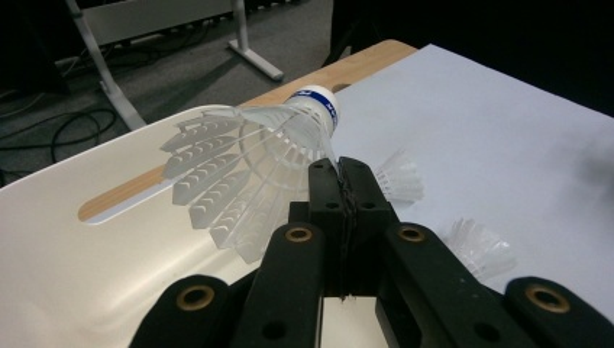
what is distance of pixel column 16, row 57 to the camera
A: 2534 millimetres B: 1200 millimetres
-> B: 1200 millimetres
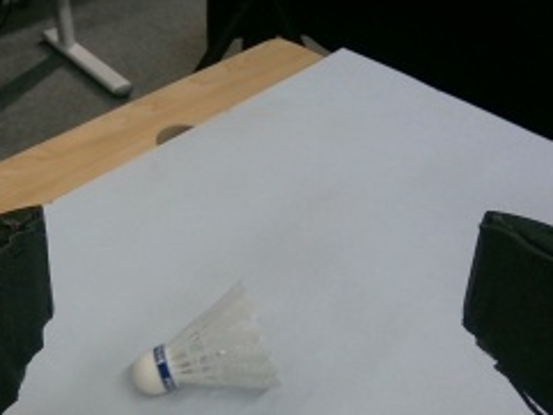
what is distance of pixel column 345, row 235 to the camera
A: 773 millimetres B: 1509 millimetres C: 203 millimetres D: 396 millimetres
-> D: 396 millimetres
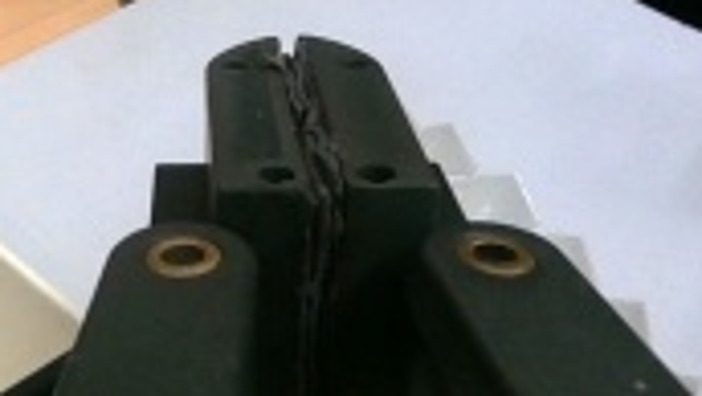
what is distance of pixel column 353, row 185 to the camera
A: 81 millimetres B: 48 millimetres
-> A: 81 millimetres
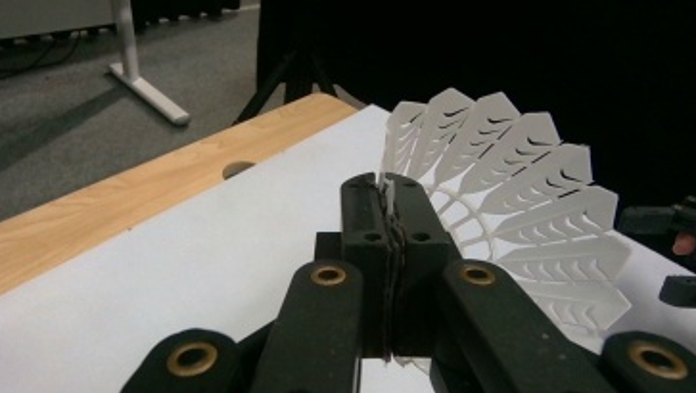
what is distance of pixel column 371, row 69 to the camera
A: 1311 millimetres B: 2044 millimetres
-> A: 1311 millimetres
